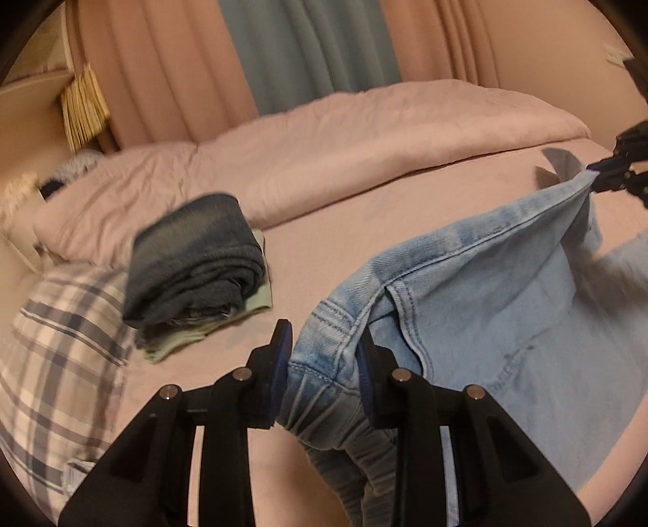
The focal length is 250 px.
What is the distance between the surface at <516, 127> and the surface at <348, 215>, measured point to point?
55.4cm.
Estimate the camera's range to the surface at <257, 335>.
30.1cm.
How much distance separates the camera from the surface at <123, 183>?
54.4cm.
